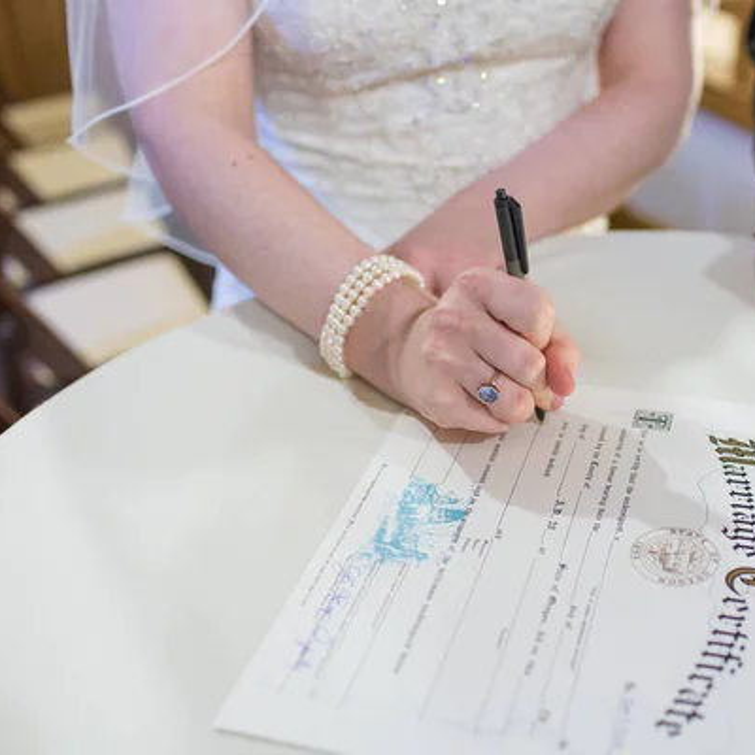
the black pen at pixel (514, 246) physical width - 0.011 m
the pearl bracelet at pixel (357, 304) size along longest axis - 0.068 m
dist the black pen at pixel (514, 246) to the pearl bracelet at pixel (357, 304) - 0.119 m
